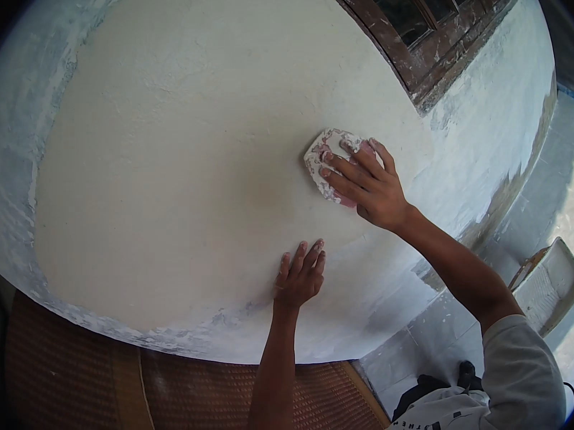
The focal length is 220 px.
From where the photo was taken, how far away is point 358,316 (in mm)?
724

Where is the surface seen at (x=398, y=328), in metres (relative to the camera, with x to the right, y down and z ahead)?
(0.674, 0.687, 1.083)

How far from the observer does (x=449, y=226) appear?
0.586 m

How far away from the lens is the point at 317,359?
91.9 centimetres

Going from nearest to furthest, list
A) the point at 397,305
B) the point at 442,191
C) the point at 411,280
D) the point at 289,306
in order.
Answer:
the point at 289,306
the point at 442,191
the point at 411,280
the point at 397,305

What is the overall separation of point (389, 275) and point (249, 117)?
60.5cm

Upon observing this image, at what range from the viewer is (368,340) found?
39.11 inches

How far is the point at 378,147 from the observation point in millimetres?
273

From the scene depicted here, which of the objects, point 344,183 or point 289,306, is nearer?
point 344,183

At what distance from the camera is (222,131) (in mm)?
256

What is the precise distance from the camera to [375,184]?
10.84 inches

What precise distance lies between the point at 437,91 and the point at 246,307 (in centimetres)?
63.5

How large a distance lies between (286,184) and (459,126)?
0.422 metres

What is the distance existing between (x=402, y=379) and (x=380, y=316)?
636mm

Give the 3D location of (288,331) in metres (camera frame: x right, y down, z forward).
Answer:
(0.002, 0.236, 0.403)

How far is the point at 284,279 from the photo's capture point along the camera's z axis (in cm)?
42.6

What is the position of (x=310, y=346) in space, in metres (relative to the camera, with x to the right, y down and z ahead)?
(0.091, 0.518, 0.755)

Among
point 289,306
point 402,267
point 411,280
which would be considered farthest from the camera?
point 411,280

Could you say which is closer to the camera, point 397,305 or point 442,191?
point 442,191

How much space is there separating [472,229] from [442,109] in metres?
0.673

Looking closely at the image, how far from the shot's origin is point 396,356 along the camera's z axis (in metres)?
1.024

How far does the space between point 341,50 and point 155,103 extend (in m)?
0.247

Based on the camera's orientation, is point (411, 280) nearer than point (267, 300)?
No
